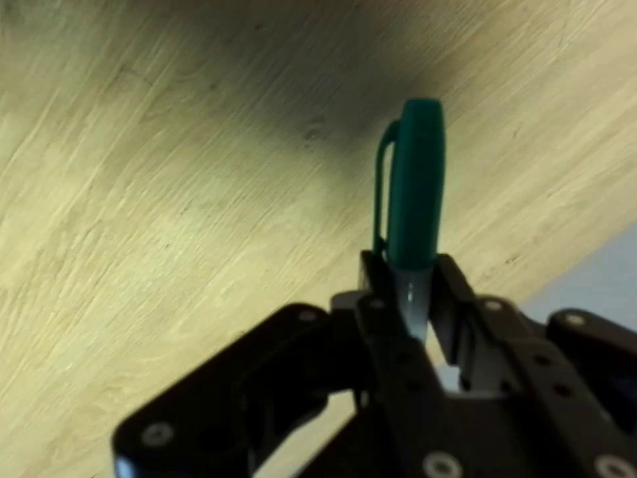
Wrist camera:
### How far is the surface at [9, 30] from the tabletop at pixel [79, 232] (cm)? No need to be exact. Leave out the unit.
11

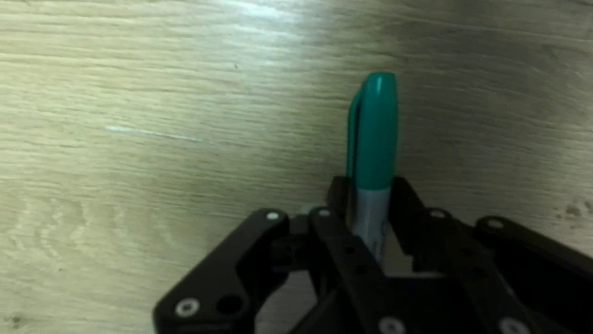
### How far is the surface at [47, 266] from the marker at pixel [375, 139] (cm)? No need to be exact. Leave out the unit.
18

